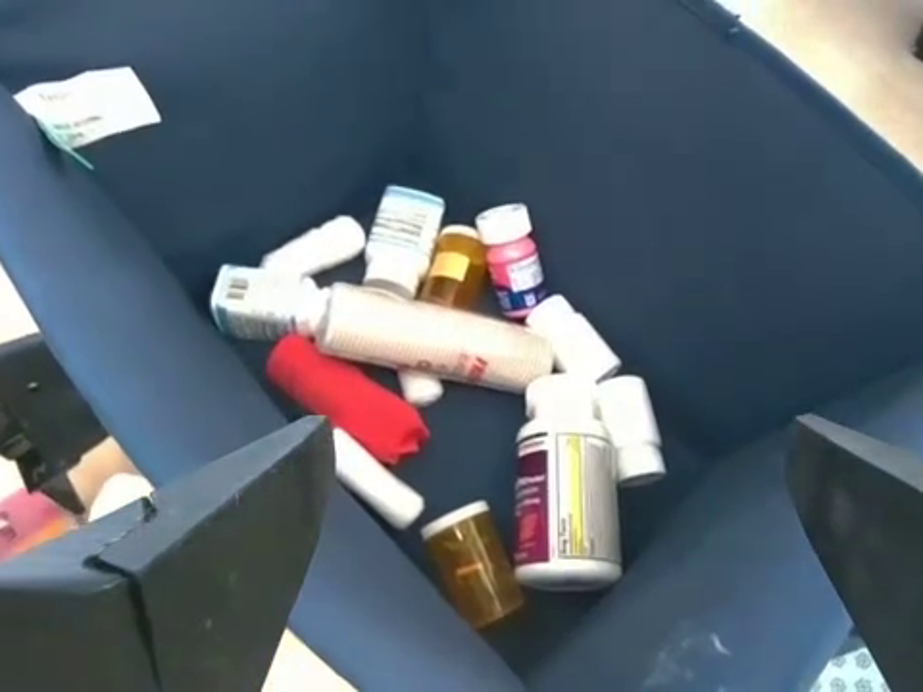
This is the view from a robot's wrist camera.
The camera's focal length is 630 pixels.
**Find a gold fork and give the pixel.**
I can't tell, because I don't see any gold fork.

**Does the orange vial @ (x=477, y=560) fit in 20mm of space side to side? (Y/N)**
N.

